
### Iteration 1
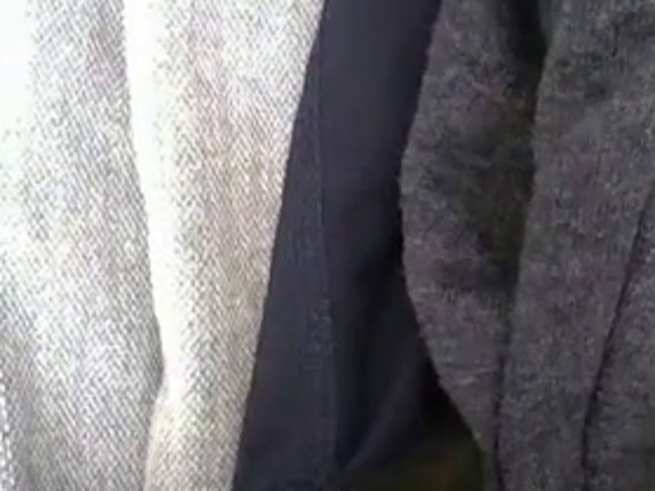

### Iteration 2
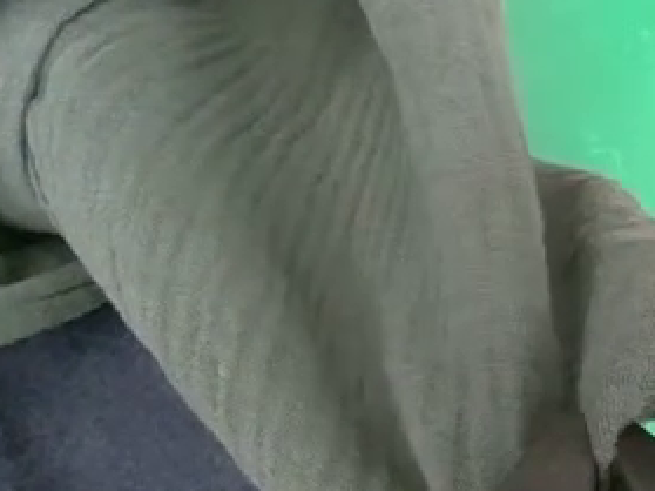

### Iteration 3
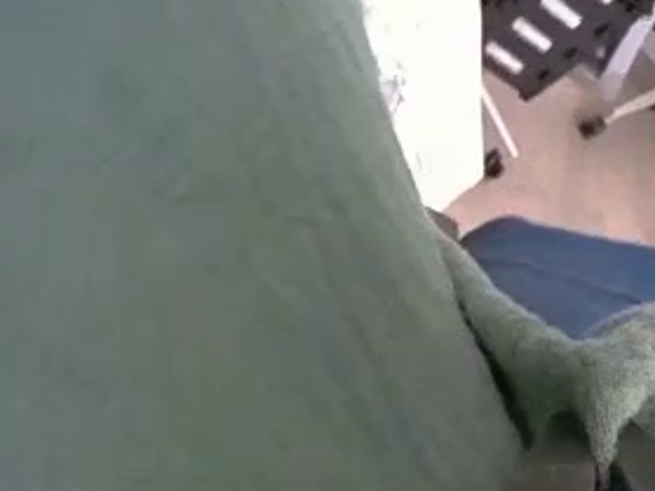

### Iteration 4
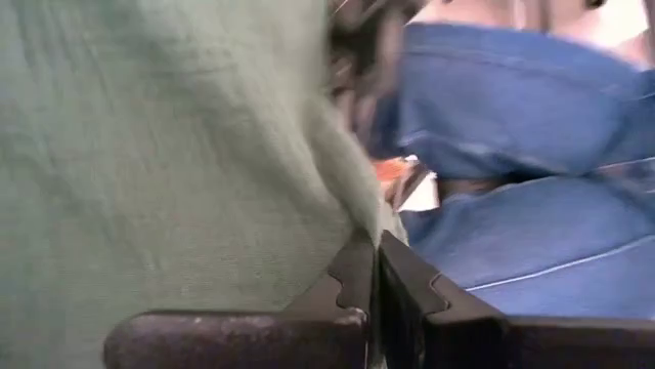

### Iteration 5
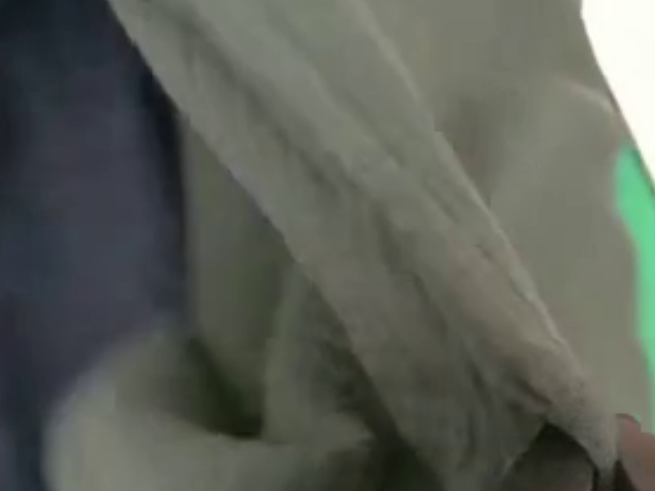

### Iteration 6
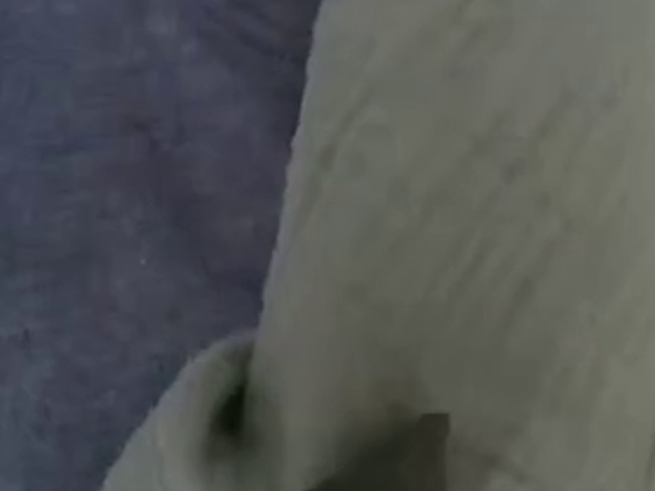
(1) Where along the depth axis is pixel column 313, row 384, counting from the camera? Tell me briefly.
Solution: About 12.2 cm.
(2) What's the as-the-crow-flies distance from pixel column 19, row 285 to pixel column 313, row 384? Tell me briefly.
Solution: About 5.9 cm.
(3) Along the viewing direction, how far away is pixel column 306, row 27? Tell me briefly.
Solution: Approximately 15.7 cm.
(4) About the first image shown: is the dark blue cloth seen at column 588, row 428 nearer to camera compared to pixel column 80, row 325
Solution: yes
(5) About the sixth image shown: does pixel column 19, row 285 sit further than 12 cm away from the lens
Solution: yes
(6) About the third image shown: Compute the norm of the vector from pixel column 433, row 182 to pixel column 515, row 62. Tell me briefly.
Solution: Roughly 38.0 cm.
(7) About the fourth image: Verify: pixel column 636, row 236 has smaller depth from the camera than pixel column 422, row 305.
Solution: no
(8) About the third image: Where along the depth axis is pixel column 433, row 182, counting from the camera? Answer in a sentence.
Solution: Its depth is about 48.1 cm.
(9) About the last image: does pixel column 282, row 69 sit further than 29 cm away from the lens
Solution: no
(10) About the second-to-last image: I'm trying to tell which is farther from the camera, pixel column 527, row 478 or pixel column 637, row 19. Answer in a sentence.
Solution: The farther one is pixel column 637, row 19.
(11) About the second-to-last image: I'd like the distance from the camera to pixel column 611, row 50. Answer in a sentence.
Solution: The camera is 32.8 cm from pixel column 611, row 50.
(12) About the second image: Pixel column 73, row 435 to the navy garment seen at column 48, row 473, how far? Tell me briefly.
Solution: ~1.1 cm
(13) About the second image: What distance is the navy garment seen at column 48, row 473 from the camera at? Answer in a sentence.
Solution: The navy garment seen at column 48, row 473 sits about 20.1 cm away.
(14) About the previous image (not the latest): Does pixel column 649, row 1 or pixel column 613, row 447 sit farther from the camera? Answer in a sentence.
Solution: That would be pixel column 649, row 1.
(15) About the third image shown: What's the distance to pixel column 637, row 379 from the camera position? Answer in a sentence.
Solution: I'd estimate 9.4 cm.
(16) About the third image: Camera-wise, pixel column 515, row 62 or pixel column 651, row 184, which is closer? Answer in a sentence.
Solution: Pixel column 515, row 62 is closer.
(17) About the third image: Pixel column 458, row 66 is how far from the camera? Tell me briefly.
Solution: Looks like 53.2 cm.
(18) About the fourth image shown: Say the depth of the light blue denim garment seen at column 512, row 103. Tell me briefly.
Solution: Roughly 37.4 cm.
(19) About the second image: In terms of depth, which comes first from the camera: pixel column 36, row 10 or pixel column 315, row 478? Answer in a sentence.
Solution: Pixel column 315, row 478 sits closer.
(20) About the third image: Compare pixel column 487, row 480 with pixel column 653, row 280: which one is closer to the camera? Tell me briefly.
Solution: Closer: pixel column 487, row 480
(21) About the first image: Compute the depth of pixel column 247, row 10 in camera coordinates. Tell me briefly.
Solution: Maybe 11.6 cm.
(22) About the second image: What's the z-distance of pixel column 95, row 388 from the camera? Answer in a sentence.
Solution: I'd say 21.0 cm.
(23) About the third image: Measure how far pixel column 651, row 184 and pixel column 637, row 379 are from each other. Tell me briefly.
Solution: approx 212.0 cm
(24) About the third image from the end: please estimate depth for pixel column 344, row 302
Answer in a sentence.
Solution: I'd say 6.1 cm.
